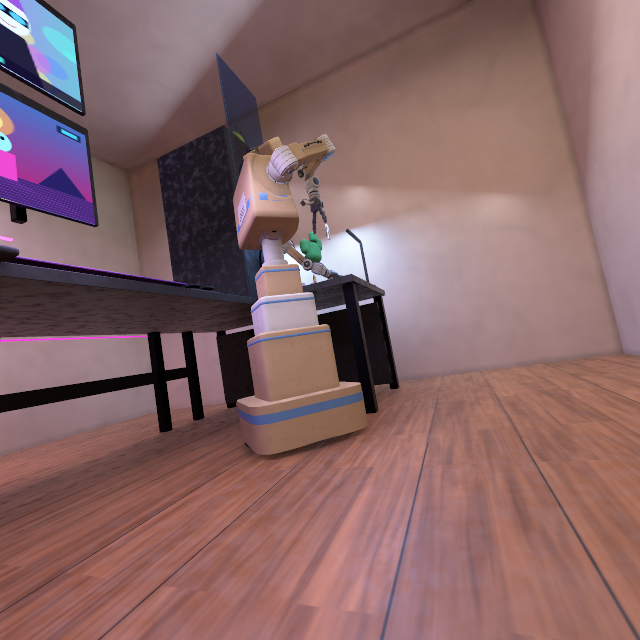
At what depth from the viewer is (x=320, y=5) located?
8.174 ft

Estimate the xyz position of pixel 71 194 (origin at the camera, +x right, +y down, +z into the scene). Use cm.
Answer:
(-124.1, -62.7, 166.5)

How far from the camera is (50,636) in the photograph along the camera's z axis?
0.529 meters

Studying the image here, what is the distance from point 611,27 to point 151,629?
2857 mm

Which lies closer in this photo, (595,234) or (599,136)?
(599,136)

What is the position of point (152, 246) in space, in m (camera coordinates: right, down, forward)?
(-1.960, -0.860, 3.901)

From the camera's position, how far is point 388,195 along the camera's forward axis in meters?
2.874

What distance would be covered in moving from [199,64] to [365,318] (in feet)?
8.356

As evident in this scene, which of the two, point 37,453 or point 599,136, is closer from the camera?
point 599,136

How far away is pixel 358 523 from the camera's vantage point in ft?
2.309

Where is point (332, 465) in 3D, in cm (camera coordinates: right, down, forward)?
(4.0, 47.1, 107.8)

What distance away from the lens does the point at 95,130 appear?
3320 mm

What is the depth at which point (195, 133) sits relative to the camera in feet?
11.823

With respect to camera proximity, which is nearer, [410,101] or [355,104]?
[410,101]

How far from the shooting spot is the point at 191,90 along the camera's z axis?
9.991ft

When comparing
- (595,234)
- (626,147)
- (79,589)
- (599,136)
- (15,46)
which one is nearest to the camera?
(79,589)

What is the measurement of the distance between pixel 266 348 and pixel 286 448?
399mm

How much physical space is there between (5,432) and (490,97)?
14.907 ft

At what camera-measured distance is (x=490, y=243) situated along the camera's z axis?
2.571 meters

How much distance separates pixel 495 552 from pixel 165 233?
4113 mm

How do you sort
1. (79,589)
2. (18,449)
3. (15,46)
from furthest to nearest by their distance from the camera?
1. (18,449)
2. (15,46)
3. (79,589)

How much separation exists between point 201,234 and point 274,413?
4.956 ft

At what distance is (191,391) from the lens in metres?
2.613
